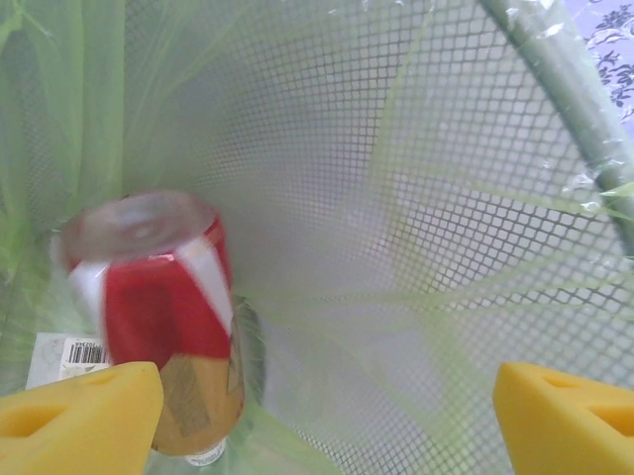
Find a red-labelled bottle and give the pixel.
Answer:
[158, 297]

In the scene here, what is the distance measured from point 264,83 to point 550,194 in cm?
9.8

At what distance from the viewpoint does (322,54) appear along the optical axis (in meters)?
0.12

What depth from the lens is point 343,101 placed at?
0.418 feet

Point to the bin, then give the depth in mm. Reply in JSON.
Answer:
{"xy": [427, 198], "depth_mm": 126}

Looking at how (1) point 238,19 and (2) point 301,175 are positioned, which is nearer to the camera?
(1) point 238,19

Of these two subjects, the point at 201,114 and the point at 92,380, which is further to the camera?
the point at 201,114

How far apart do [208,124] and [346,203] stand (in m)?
0.07

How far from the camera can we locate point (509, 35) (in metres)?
0.09

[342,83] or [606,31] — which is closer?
[342,83]

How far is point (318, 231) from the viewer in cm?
17.5

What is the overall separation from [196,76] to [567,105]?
0.397ft

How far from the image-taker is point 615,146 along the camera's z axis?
86mm

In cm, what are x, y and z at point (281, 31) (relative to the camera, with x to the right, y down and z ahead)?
(-1.2, -6.4, 11.9)

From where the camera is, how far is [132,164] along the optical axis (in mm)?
199

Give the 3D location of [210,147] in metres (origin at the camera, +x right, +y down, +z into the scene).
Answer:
(-0.050, -0.041, 0.176)

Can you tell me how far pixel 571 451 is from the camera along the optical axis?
0.07 meters

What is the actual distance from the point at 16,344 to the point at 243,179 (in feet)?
0.62

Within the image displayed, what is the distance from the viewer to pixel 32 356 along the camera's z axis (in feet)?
0.80
